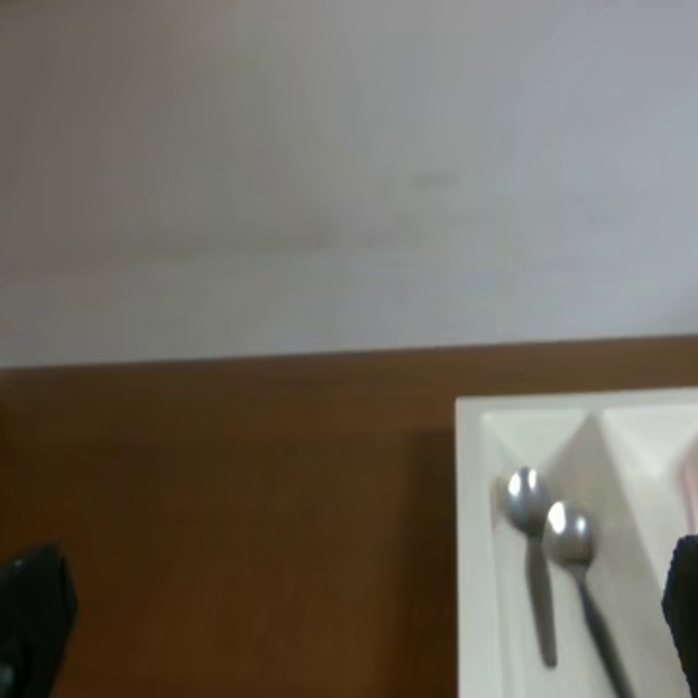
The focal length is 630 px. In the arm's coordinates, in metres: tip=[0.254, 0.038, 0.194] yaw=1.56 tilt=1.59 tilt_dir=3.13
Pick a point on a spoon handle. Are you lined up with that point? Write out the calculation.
Spoon handle: at (598, 629)
Spot straight below the gripper: below the picture
Error right in the picture ~ 0.093 m
Error up in the picture ~ 0.160 m
Picture right, in the arm's axes = (cos(yaw), sin(yaw)) = (cos(1.56), sin(1.56)) = (0.011, 1.000)
Picture up, in the arm's axes = (-sin(yaw), cos(yaw)) = (-1.000, 0.011)
Move = error right * picture right + error up * picture up = 0.093 * (0.011, 1.000) + 0.160 * (-1.000, 0.011) = (-0.159, 0.095) m
New position = tip + move = (0.254, 0.038) + (-0.159, 0.095) = (0.095, 0.133) m
Distance to move = sqrt((-0.159)**2 + 0.095**2) = 0.185 m
Lined up (within 0.02 m)? 0.185 >= 0.02, so no
